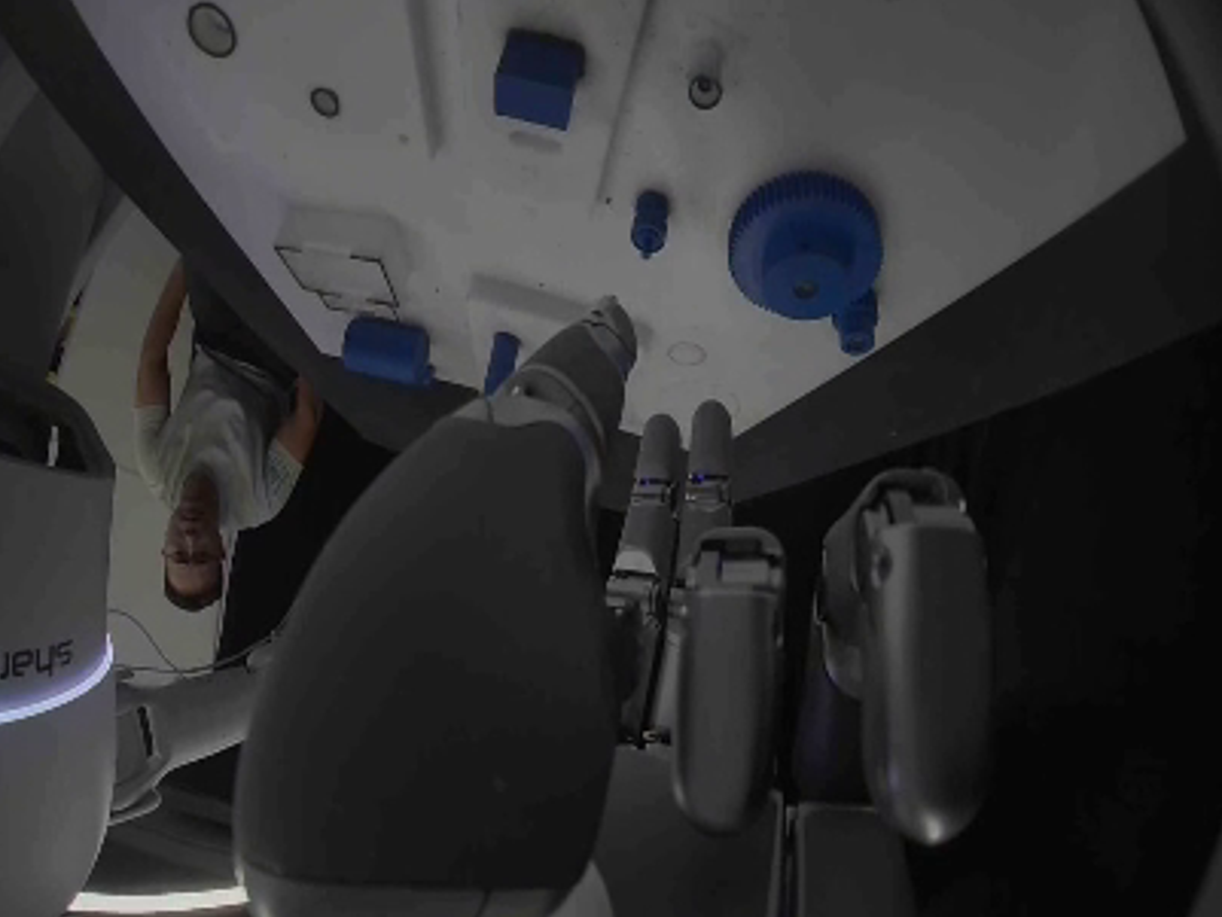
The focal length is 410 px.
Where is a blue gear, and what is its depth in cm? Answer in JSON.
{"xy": [802, 248], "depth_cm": 11.7}
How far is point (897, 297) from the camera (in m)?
0.135
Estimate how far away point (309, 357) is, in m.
0.370
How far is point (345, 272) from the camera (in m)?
0.188
